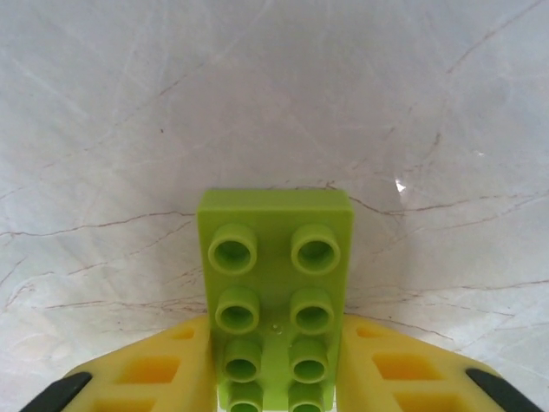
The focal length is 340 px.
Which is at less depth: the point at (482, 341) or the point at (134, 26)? The point at (134, 26)
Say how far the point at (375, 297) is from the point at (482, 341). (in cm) 3.5 cm
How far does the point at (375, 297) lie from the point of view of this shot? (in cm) 8.8 cm
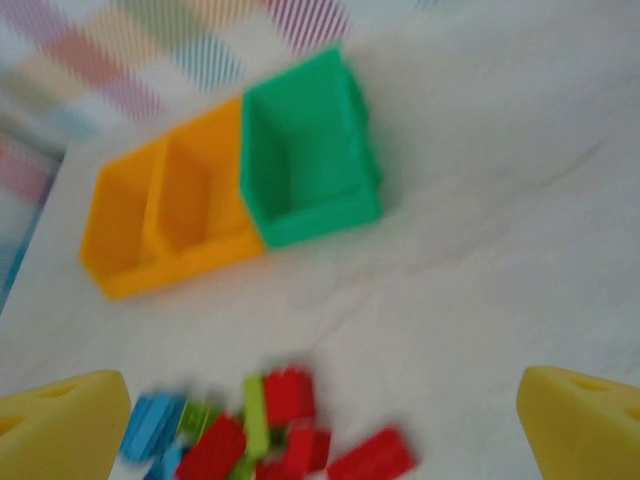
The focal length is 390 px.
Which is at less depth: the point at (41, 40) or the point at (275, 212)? The point at (275, 212)
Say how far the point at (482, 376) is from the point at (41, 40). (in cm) 72.0 cm
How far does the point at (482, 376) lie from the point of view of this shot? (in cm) 28.5 cm
